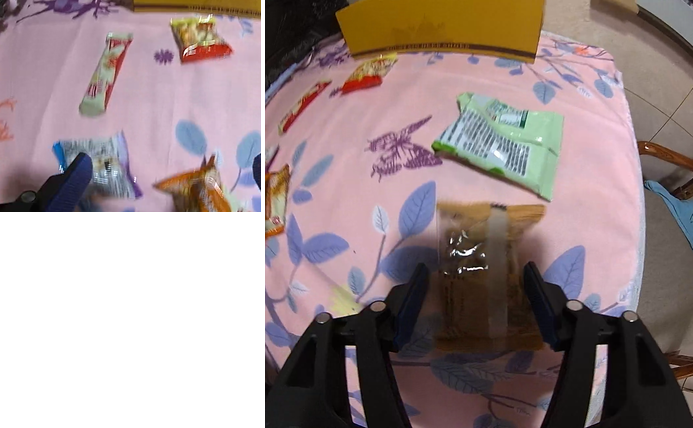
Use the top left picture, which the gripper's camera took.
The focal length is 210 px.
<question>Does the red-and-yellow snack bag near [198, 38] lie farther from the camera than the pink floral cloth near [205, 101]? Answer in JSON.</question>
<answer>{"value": true}</answer>
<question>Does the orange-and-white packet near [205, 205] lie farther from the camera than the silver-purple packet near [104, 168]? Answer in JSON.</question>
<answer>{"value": false}</answer>
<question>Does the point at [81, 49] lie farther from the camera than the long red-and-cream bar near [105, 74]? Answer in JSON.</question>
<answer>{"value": true}</answer>
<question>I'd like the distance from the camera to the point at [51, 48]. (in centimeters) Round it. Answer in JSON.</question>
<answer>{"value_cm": 30}</answer>
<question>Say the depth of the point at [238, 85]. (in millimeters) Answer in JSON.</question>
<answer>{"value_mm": 226}</answer>
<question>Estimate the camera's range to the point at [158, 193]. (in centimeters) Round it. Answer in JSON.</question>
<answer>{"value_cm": 18}</answer>
